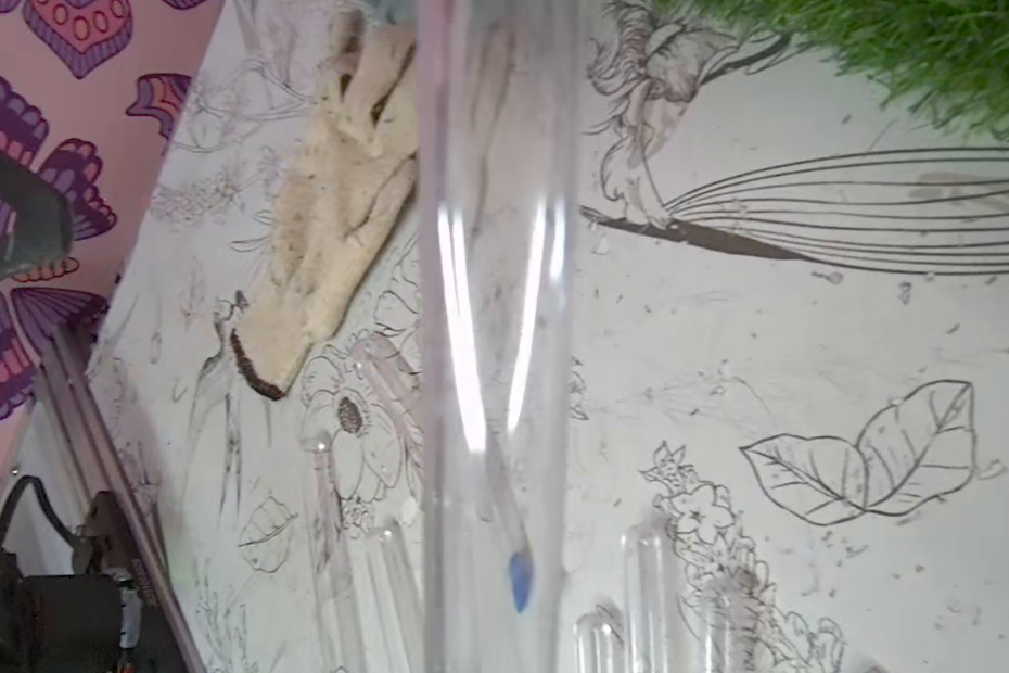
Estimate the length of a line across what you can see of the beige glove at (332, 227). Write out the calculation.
Real size ~ 19.7 cm
Edge pixels: (273, 397), (404, 26)
Apparent size = sqrt((404 - 273)**2 + (397 - 26)**2) = 393 px
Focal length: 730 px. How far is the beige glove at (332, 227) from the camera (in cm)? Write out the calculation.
Distance = focal length * real size / apparent size = 730 * 19.7 / 393 = 36.6 cm
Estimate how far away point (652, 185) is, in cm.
27.9
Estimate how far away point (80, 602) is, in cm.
47.1
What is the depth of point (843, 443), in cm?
22.2
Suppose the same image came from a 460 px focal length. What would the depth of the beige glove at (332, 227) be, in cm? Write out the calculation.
Distance = focal length * real size / apparent size = 460 * 19.7 / 393 = 23.1 cm
